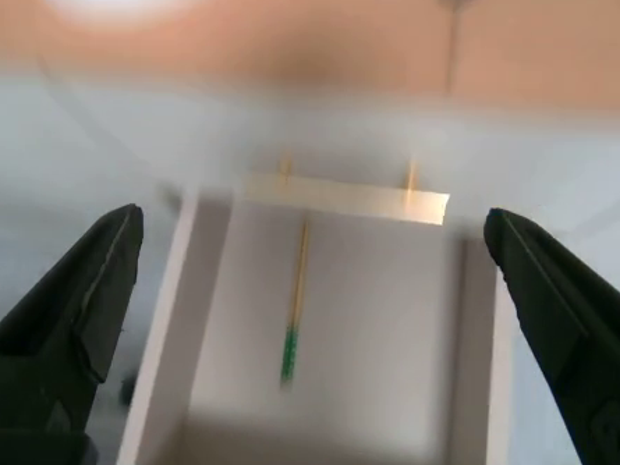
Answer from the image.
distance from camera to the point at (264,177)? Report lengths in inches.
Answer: 13.2
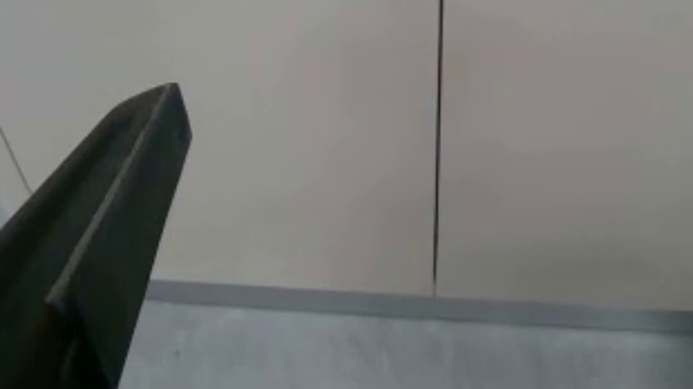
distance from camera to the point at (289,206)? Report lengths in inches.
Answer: 27.0
